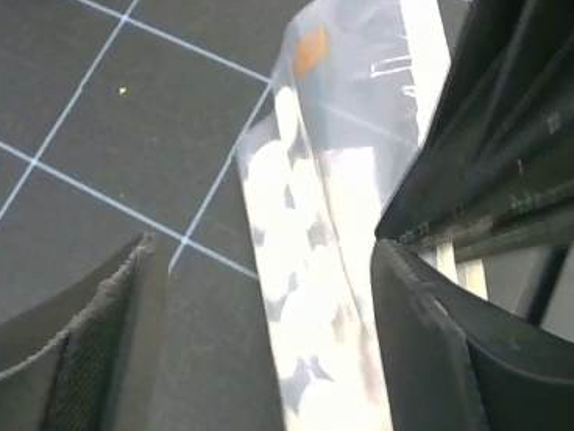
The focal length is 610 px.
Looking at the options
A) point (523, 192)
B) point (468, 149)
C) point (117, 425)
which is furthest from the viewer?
point (468, 149)

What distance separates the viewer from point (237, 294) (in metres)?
0.341

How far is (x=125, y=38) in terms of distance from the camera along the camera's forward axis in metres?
0.383

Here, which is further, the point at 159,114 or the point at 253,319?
the point at 159,114

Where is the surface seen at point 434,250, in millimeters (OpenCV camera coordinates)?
(35, 8, 149)

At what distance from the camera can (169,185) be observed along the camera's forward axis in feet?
1.175

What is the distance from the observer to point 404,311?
0.363 feet

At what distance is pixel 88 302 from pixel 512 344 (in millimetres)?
64

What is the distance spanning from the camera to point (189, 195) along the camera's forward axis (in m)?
0.356

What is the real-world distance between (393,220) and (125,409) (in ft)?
0.268

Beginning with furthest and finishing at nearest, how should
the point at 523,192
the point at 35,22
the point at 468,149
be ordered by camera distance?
the point at 35,22
the point at 468,149
the point at 523,192

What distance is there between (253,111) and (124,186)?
89 millimetres

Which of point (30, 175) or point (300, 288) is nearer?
point (300, 288)

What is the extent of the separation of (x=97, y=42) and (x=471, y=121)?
0.985 feet

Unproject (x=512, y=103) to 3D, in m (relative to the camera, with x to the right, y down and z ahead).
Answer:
(0.050, -0.025, 0.135)

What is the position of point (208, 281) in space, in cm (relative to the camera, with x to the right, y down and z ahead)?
(-4.4, 3.6, 34.4)

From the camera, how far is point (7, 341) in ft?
0.275

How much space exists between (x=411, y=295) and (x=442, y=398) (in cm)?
2.1

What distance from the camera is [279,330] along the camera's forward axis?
32.5 cm

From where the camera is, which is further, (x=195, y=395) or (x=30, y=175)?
(x=30, y=175)

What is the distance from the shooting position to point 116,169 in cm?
36.3

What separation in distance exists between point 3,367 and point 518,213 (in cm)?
10.2

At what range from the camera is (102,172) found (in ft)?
1.190
